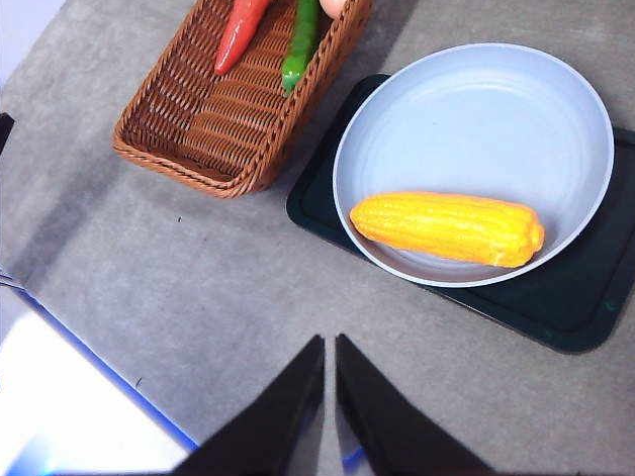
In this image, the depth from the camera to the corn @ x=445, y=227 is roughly 30.2 cm.
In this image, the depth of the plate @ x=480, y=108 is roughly 36.3 cm.
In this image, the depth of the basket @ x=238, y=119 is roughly 46.4 cm.
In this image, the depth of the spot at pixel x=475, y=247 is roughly 29.2 cm.
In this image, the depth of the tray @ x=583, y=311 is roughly 28.6 cm.
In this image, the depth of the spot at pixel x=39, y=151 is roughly 60.9 cm.
